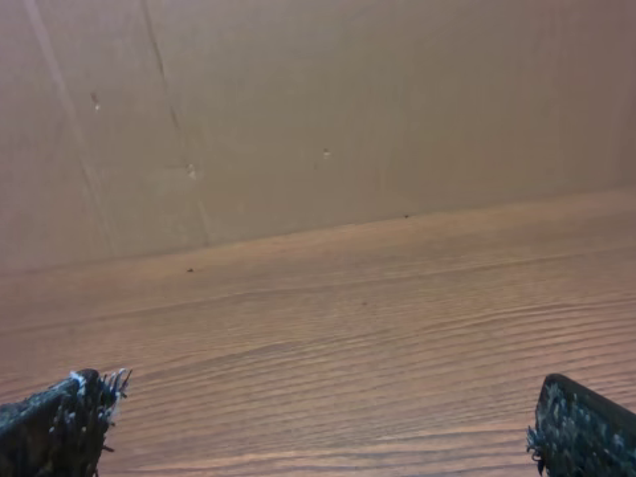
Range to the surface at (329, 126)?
22.7 in

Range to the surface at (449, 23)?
20.5 in

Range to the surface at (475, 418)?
11.7 in

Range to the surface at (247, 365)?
15.5 in

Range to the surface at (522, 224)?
21.1 in

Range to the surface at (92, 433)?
3.3 in

